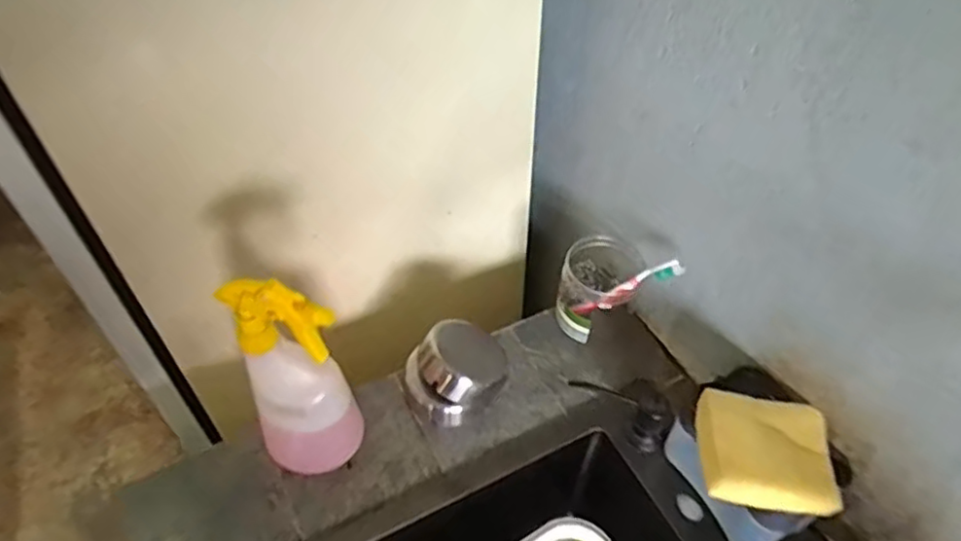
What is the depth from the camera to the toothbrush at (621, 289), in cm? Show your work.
Edges: (578, 315), (681, 263)
True size across the line of sight ≈ 12.5 cm
Size in pixels = √((681 − 578)² + (315 − 263)²) = 115 px
Focal length ≈ 660 px
Distance = focal length × true size ÷ size in pixels = 660 × 12.5 ÷ 115 = 71.7 cm
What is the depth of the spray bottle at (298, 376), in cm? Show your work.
Edges: (265, 279), (330, 471)
True size across the line of sight ≈ 18.4 cm
Size in pixels = √((330 − 265)² + (471 − 279)²) = 203 px
Distance = focal length × true size ÷ size in pixels = 660 × 18.4 ÷ 203 = 59.8 cm
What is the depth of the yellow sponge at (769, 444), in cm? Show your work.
Edges: (698, 452), (829, 452)
True size across the line of sight ≈ 11.4 cm
Size in pixels = 829 − 698 = 131 px
Distance = focal length × true size ÷ size in pixels = 660 × 11.4 ÷ 131 = 57.4 cm
